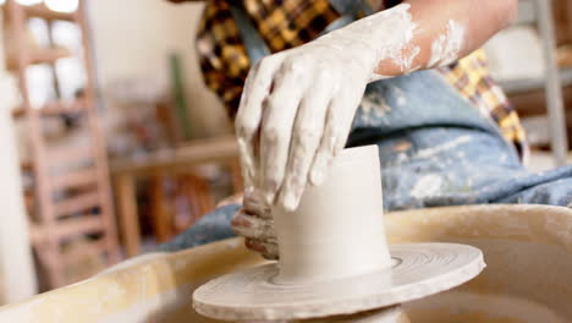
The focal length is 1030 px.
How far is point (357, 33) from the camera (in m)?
0.916
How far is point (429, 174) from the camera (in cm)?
121.7
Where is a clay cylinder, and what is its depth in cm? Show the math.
Location: (335, 224)
Edges: (298, 283), (378, 152)
Apparent size = sqrt((378 - 298)**2 + (283 - 152)**2) = 153 px
True size ~ 14.0 cm
Distance from the camera = focal length * true size / apparent size = 1030 * 14.0 / 153 = 94.2 cm
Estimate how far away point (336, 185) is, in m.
0.931
